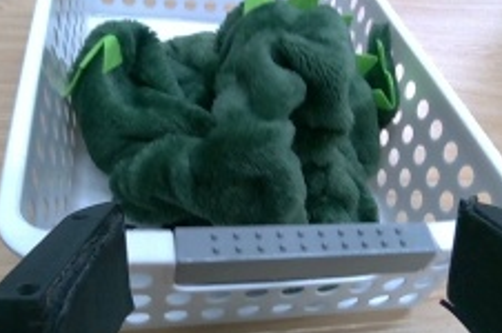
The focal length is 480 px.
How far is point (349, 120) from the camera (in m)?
0.18
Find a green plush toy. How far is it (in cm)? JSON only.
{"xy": [234, 116], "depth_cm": 15.5}
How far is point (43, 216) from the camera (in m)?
0.16
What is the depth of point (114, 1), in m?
0.33
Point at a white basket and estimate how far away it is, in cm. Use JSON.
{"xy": [445, 165], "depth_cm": 20.6}
